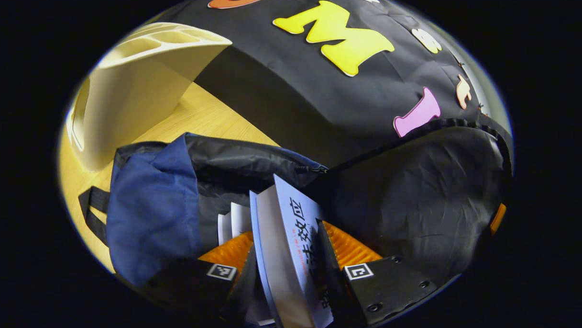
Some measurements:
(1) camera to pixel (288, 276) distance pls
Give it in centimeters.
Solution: Roughly 7.4 cm.
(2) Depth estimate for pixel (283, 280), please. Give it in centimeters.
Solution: That's 7.3 cm.
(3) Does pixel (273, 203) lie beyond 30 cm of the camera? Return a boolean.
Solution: false
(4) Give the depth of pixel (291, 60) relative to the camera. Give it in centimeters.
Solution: The depth is 33.4 cm.
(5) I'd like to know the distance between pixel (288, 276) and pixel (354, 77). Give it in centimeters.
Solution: That's roughly 51.5 cm.
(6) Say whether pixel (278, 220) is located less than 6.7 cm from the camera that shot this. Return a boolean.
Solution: false
